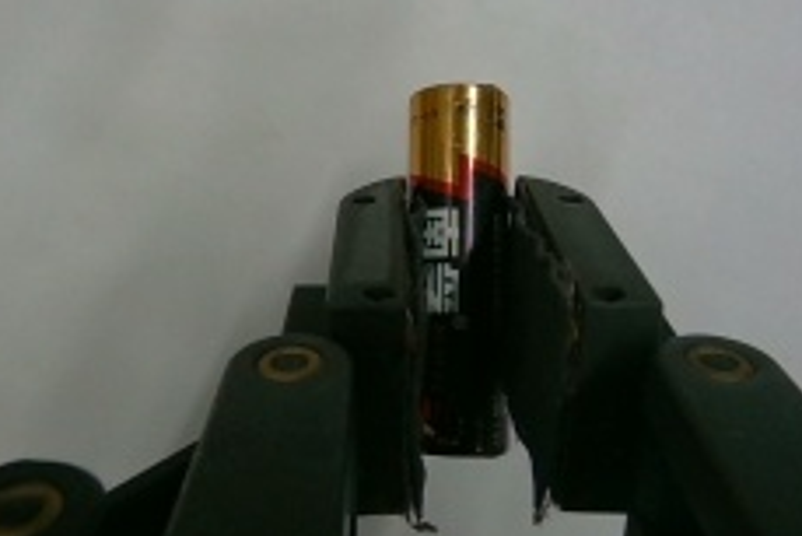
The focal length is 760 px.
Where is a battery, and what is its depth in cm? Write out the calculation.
Position in the image: (457, 110)
Endpoints: (457, 85), (457, 453)
Size in the image = 453 - 85 = 368 px
Physical size ≈ 4.4 cm
Distance = focal length · physical size / size in the image = 760 · 4.4 / 368 = 9.1 cm
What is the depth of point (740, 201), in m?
0.15
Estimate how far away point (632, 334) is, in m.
0.07
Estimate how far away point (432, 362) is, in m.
0.09
